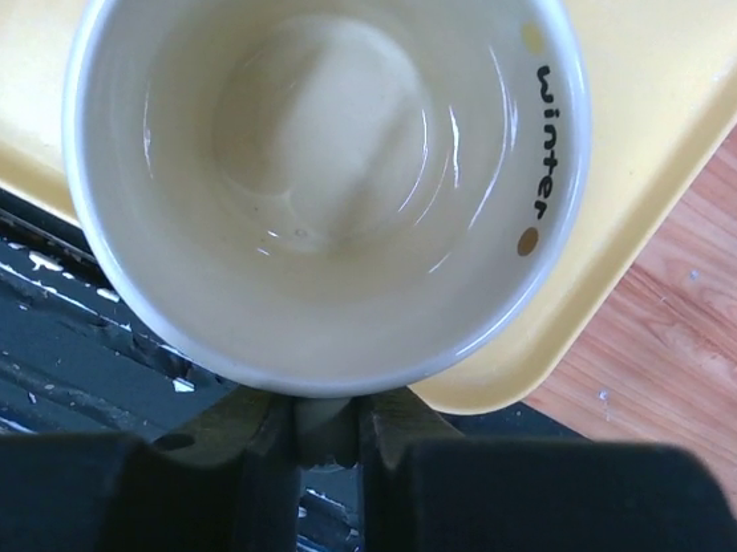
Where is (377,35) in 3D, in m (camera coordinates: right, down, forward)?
(0.003, -0.067, 0.143)

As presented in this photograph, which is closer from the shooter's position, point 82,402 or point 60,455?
point 60,455

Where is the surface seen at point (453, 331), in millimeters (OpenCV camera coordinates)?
(16, 10, 95)

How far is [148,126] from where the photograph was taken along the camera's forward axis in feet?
0.331

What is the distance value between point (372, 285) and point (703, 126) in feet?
0.446

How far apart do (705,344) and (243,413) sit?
20.1 cm

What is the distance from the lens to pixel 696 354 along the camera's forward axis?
0.697 feet

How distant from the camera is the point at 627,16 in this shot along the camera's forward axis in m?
0.169

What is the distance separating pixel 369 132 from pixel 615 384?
0.145 metres

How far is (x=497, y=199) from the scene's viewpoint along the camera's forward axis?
108 millimetres

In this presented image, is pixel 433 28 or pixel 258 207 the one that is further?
pixel 258 207

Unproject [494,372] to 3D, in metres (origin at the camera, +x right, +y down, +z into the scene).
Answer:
(0.048, 0.037, 0.198)

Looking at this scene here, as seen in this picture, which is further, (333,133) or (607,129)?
(607,129)

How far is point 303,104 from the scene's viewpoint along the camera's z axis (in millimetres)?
152

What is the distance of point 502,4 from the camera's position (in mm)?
87

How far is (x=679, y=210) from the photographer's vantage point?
0.634ft

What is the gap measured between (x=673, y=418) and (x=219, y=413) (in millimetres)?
208

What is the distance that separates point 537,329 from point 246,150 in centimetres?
12.3

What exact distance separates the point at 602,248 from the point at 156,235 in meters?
0.155

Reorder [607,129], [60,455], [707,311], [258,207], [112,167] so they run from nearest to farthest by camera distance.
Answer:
[60,455] < [112,167] < [258,207] < [607,129] < [707,311]

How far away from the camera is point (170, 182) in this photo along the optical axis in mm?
110

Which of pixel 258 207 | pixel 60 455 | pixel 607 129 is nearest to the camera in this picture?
pixel 60 455

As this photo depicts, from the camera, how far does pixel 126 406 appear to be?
189 mm
